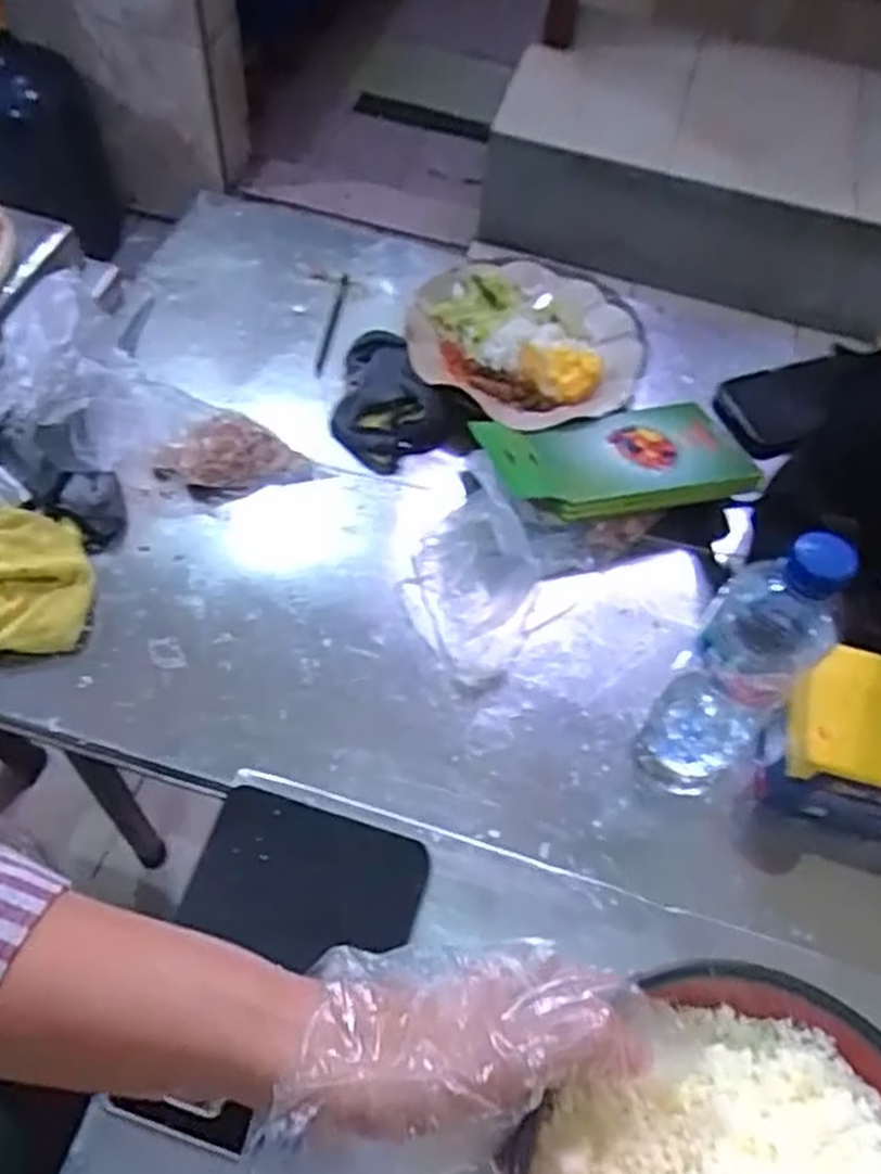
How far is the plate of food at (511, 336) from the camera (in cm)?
80.1
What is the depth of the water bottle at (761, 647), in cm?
52.2
